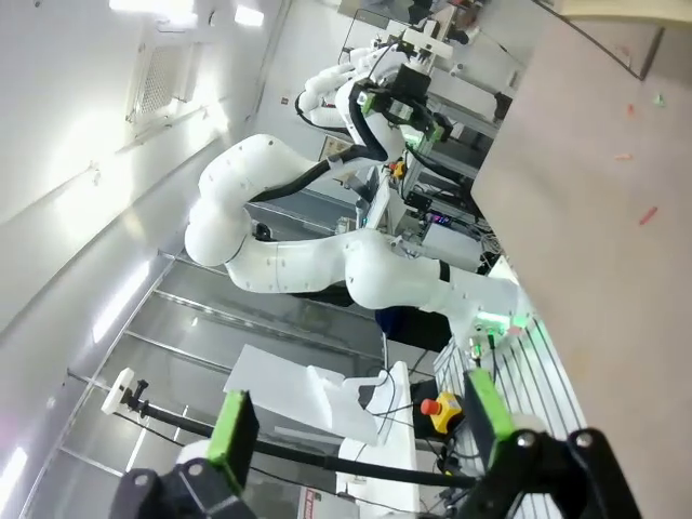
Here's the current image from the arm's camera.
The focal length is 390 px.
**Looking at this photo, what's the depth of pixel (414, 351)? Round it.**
Maybe 3.1 m.

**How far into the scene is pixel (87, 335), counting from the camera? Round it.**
Roughly 2.5 m.

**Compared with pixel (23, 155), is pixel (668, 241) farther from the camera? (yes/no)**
no

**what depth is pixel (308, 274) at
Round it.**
Close to 0.8 m.

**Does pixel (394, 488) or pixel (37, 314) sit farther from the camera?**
Pixel (37, 314) is the more distant one.

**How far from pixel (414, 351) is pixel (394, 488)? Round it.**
Just about 2.3 m.

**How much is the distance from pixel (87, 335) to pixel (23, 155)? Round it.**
Looks like 1.7 m.

